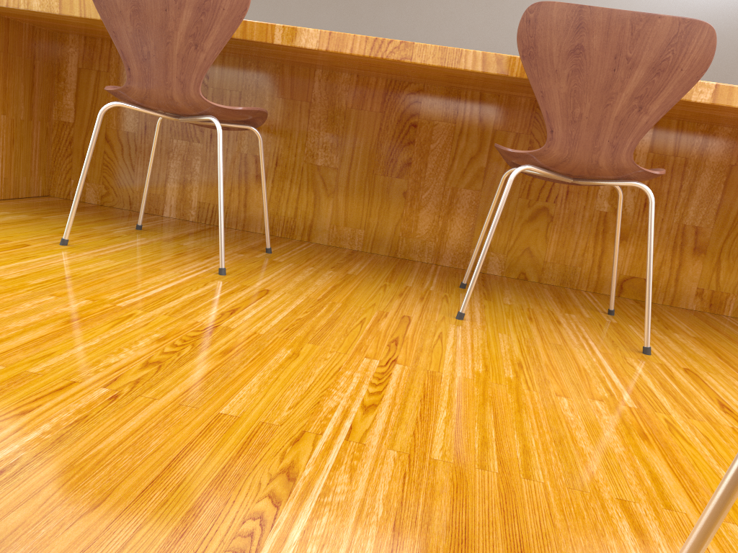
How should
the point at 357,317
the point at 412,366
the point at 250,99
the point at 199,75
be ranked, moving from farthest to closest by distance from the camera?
the point at 250,99, the point at 199,75, the point at 357,317, the point at 412,366

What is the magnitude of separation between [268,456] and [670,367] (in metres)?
0.95

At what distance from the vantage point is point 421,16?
2008 millimetres

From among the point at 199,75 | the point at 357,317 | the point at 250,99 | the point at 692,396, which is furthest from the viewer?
the point at 250,99

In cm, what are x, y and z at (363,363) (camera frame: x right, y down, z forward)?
(-1, 14, 105)

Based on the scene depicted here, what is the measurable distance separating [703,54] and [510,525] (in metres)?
1.07

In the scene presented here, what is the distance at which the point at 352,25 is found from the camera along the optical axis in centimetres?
205

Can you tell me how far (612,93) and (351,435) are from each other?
0.94 metres

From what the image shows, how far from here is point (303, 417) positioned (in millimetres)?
816

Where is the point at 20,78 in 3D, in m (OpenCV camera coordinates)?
(-1.10, -0.63, 2.03)

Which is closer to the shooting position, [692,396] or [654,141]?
[692,396]

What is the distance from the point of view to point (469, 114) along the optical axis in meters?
1.99

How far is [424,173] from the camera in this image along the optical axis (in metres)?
2.05

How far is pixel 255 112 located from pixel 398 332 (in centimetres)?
70

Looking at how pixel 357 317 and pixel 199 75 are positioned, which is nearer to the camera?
pixel 357 317

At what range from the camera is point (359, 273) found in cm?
176

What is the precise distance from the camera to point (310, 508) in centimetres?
62

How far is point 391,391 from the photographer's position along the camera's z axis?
948mm

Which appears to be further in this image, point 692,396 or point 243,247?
point 243,247

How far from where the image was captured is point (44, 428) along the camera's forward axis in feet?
2.26

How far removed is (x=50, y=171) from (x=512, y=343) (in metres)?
1.77

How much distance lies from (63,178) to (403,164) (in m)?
1.20

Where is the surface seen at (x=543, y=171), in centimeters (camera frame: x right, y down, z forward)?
(39, -23, 142)
